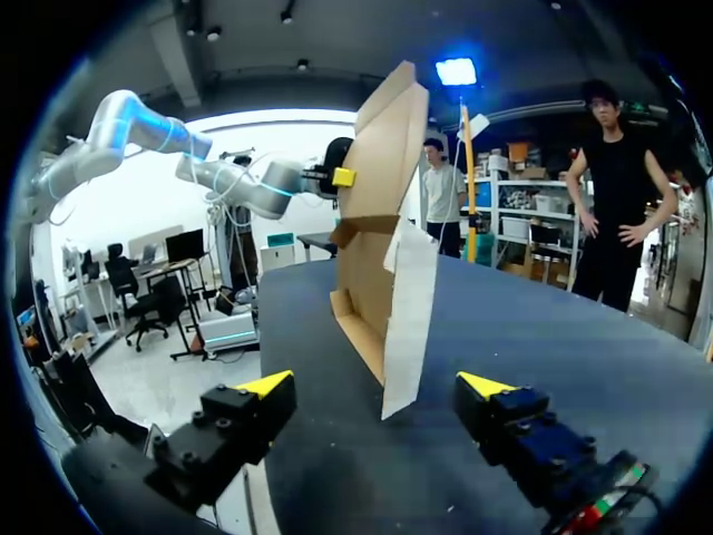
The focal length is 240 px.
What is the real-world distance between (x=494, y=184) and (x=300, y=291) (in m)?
3.014

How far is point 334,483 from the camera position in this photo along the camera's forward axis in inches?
4.73

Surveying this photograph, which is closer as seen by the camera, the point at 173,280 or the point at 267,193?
the point at 267,193

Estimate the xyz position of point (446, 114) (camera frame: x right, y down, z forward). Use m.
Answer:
(1.244, -2.925, 3.032)

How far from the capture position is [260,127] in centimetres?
247.9

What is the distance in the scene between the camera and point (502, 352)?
0.264 m

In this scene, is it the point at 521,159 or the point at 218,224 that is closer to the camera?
the point at 218,224

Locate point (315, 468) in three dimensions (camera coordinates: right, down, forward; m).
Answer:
(-0.043, 0.136, 0.132)

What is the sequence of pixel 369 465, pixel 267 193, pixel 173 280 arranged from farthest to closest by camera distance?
1. pixel 173 280
2. pixel 267 193
3. pixel 369 465

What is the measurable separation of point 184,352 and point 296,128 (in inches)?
125.55

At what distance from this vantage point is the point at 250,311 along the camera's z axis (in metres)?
1.574

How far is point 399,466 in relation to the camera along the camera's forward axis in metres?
0.135

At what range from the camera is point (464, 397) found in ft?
0.339

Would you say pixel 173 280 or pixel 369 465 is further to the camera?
pixel 173 280

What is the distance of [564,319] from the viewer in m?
0.329

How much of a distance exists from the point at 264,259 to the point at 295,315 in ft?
8.698

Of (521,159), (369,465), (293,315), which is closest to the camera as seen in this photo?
(369,465)

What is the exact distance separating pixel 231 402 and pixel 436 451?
0.155m

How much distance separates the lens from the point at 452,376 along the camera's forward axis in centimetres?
23.4

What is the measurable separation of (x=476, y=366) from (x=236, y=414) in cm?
25.5

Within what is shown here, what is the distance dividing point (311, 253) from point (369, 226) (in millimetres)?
2852

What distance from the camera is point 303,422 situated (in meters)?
0.178

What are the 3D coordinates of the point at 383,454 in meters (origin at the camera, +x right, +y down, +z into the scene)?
(0.008, 0.130, 0.147)
